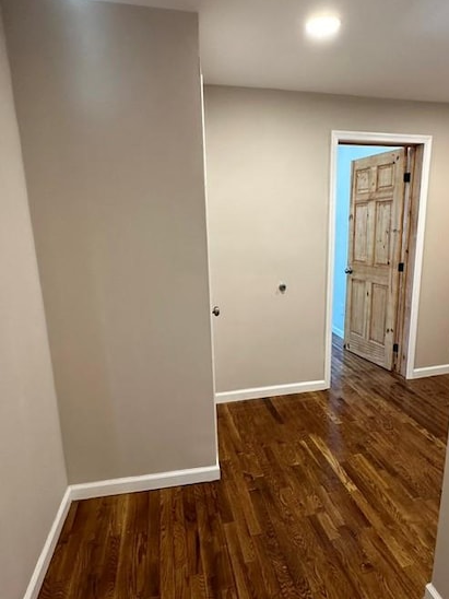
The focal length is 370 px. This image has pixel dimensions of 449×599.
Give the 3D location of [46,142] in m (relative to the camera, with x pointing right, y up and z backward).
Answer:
(-0.78, 0.70, -1.76)

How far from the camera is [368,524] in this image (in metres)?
1.76

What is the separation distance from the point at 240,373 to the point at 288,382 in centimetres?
45

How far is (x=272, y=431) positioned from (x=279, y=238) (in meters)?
1.48

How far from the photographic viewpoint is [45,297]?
1.88 meters

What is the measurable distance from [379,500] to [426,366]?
75.3 inches

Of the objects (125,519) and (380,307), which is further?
(380,307)

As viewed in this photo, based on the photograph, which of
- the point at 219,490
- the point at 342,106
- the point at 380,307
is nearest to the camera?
the point at 219,490

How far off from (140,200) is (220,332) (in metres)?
1.43

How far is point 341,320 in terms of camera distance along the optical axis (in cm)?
489

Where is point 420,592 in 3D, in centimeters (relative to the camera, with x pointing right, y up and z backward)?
(80, -120, -140)

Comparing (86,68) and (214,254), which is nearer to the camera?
(86,68)

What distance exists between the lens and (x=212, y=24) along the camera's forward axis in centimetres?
184

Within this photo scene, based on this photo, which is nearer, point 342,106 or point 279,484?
point 279,484

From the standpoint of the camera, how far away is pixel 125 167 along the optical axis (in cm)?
181

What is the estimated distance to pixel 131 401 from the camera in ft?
6.68

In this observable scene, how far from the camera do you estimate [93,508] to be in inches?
79.9

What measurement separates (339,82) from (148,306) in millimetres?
2060

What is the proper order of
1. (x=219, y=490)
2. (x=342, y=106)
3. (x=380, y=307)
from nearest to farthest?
(x=219, y=490)
(x=342, y=106)
(x=380, y=307)

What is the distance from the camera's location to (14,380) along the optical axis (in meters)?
1.52

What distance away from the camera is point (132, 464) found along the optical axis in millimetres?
2113

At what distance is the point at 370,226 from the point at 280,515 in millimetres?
2826

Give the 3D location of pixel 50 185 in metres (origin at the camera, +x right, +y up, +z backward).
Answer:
(-0.78, 0.52, -1.80)
